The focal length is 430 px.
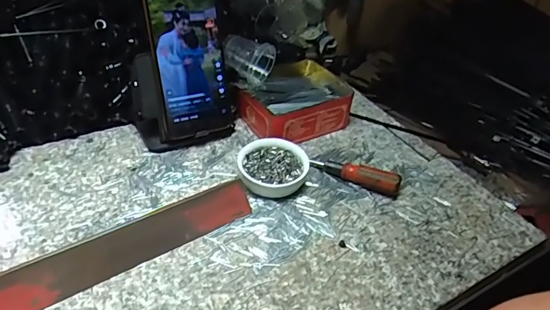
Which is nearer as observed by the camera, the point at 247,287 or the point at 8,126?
the point at 247,287

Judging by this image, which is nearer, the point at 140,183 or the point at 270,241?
the point at 270,241

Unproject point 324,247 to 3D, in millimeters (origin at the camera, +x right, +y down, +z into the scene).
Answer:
(46, 85, 397)

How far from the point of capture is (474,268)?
0.392m

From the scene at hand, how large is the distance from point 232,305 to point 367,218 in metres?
0.164

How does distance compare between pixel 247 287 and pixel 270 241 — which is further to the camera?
pixel 270 241

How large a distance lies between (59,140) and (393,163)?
15.03 inches

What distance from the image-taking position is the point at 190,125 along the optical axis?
0.476m

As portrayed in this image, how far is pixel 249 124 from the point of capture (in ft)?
1.732

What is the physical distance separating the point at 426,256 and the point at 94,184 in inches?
12.99

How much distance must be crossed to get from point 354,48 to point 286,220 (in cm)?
46.6

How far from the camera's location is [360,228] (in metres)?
0.418

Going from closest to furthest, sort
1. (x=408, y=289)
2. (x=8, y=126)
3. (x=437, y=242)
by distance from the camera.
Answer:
(x=408, y=289) → (x=437, y=242) → (x=8, y=126)

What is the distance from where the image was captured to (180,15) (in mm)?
446

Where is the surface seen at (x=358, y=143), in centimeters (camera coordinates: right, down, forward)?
(10.2, -1.4, 52.9)

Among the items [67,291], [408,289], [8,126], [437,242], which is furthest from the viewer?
[8,126]

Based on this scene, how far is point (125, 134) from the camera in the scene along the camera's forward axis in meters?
0.502

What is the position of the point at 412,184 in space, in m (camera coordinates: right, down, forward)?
(0.152, 0.032, 0.477)

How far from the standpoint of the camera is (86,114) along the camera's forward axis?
0.486 m

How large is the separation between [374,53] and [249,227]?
0.471m

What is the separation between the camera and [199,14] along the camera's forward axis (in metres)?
0.456

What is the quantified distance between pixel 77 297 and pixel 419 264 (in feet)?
0.954

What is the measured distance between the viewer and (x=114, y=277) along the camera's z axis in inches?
13.89
